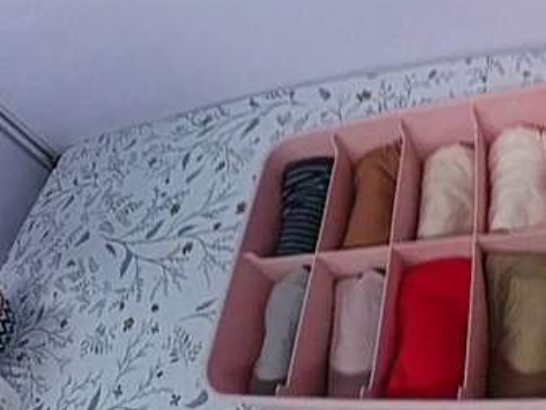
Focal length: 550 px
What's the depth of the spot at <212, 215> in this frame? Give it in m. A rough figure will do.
0.61 meters
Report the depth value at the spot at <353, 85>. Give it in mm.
619 millimeters
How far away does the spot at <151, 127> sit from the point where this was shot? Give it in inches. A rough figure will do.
32 inches
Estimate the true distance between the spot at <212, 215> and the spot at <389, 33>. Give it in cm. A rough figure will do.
28 centimeters
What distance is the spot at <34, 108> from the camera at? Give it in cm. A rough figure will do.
89 centimeters
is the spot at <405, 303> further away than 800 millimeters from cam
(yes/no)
no
